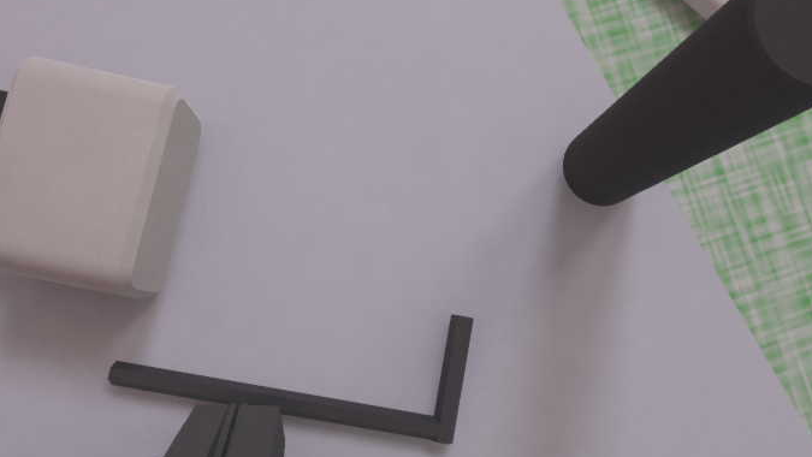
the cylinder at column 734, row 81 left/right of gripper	right
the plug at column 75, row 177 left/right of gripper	left
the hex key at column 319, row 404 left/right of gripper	right
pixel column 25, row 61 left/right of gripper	left
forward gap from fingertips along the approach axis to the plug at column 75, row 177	2 centimeters
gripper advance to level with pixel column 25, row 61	3 centimeters
